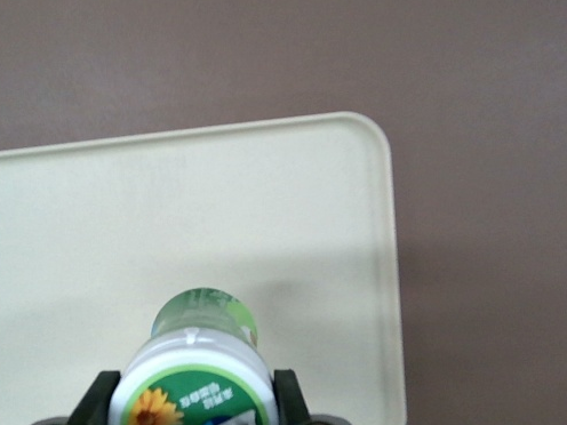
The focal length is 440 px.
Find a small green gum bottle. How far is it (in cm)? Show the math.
Position in the image: (196, 411)
Edge pixels: (111, 398), (274, 398)
Size in the image = 274 − 111 = 163 px
Real size ≈ 4.9 cm
Distance = focal length × real size ÷ size in the image = 440 × 4.9 ÷ 163 = 13.2 cm
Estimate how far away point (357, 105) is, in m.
0.326
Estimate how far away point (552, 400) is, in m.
0.356
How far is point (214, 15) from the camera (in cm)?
31.7
